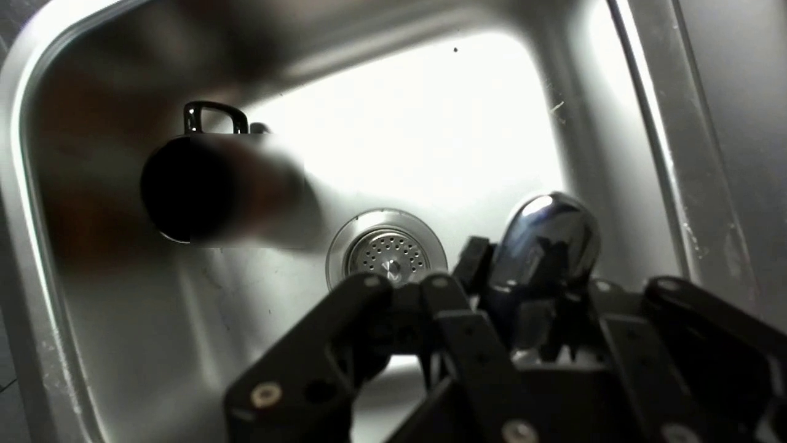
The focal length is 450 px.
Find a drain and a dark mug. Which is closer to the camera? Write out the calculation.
Drain: at (386, 245), depth: about 43.8 cm
Dark mug: at (217, 186), depth: about 35.1 cm
Compare the depths: 35.1 < 43.8
Answer: dark mug
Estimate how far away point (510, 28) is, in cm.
39.1
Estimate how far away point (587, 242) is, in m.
0.127
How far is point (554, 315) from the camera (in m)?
0.106
